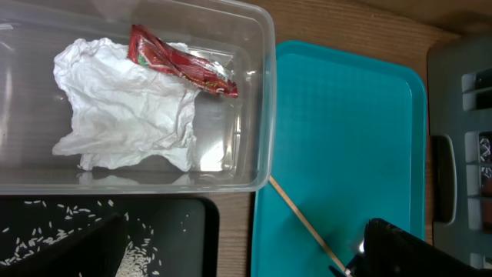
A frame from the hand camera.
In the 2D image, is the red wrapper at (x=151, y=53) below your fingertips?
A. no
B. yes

A

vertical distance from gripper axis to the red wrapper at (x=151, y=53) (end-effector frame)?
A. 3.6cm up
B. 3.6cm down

A

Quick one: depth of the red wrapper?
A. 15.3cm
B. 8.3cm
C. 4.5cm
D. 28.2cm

D

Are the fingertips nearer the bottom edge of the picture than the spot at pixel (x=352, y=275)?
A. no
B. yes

A

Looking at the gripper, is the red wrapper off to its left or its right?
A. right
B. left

B

